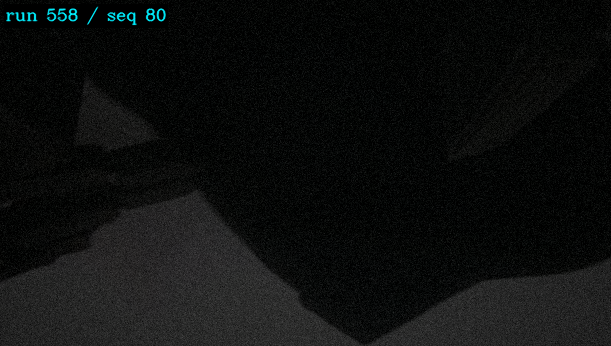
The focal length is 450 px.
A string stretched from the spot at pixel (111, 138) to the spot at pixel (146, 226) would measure 2.3 inches.
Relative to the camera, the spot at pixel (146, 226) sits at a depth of 10.9 inches.
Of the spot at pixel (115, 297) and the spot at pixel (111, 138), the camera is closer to the spot at pixel (111, 138).
